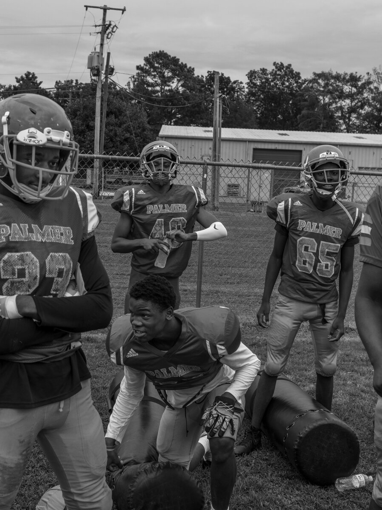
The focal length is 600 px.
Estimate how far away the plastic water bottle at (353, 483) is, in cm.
389.1
